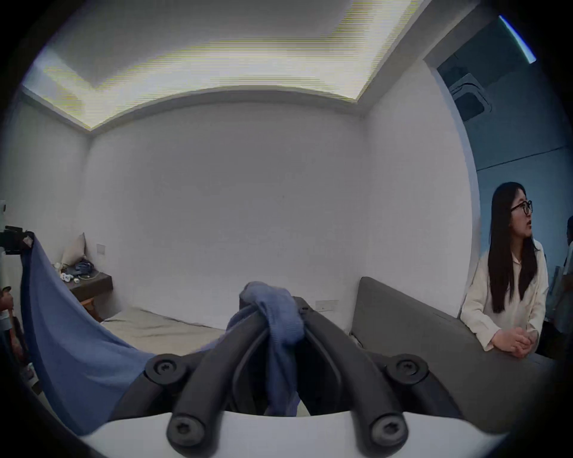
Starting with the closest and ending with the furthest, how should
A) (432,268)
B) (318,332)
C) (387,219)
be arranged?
(318,332)
(432,268)
(387,219)

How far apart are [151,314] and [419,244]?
1974 millimetres

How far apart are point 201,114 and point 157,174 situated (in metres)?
0.623

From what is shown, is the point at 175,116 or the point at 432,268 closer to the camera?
the point at 432,268

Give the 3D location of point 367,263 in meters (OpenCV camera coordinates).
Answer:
(0.622, 0.259, 1.194)

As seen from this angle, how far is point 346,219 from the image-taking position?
1.192m

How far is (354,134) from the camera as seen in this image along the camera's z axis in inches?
47.40

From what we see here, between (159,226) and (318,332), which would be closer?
(318,332)

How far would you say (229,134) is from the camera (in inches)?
44.55

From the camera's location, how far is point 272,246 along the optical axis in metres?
1.152

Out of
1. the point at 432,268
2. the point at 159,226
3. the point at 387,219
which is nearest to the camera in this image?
the point at 432,268

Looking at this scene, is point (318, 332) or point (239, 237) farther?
point (239, 237)

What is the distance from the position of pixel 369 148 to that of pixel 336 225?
723 millimetres

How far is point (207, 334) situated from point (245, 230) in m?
0.831

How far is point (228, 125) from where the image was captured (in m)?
1.131

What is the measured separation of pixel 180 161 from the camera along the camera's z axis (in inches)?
43.41

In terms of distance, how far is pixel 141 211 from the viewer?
42.18 inches

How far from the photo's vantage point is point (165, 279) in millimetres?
1084

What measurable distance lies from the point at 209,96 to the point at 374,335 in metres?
2.141

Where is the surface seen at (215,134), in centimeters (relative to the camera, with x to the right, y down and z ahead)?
(-55.5, -74.8, 112.3)

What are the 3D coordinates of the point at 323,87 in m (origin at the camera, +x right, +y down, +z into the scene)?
(0.297, -1.124, 1.017)

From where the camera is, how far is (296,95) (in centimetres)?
106.5

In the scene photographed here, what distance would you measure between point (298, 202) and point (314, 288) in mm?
630
